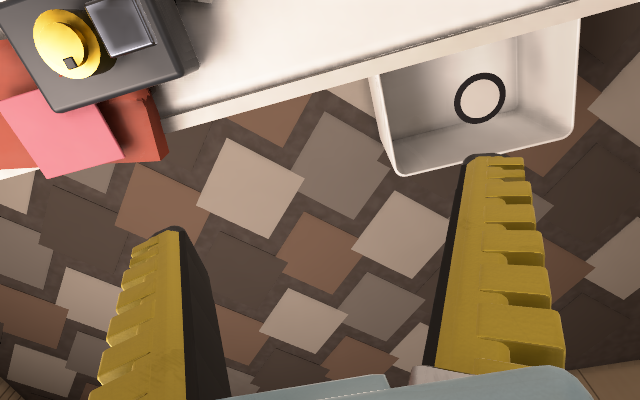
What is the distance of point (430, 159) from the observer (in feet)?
3.20

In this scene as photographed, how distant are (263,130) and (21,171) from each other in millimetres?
809

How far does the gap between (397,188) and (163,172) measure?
83.6 cm

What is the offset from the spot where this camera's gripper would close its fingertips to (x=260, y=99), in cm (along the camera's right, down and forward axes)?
(-6.2, -11.1, 21.7)

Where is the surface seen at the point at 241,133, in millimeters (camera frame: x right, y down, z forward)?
(-263, -223, 1178)

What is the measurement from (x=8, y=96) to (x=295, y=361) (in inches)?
64.40

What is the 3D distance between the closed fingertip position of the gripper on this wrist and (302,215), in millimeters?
1181

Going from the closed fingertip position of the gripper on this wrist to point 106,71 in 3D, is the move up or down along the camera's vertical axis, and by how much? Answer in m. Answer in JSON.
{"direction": "up", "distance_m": 0.117}

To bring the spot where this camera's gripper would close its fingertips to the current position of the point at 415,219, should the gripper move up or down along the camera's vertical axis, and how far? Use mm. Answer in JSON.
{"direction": "down", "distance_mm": 64}

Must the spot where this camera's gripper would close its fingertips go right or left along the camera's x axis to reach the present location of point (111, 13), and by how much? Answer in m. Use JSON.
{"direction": "left", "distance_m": 0.142}

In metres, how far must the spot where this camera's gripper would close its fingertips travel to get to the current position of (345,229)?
1.22

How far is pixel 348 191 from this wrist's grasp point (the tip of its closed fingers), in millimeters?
1134

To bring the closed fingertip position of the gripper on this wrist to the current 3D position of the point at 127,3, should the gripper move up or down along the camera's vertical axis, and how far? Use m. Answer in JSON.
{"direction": "up", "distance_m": 0.140}

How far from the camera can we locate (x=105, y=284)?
1487 mm

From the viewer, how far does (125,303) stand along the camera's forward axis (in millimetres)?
100

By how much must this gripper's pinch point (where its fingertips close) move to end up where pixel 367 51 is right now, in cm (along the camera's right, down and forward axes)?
(4.4, -15.1, 19.6)

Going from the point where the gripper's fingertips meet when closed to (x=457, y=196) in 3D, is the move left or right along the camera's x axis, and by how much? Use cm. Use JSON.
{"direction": "right", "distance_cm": 4.0}

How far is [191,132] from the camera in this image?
1.17 m

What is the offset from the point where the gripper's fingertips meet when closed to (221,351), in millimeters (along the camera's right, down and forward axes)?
(-32, 38, -32)

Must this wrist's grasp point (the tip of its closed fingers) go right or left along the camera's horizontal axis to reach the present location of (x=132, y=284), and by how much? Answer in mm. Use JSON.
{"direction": "left", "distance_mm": 60}
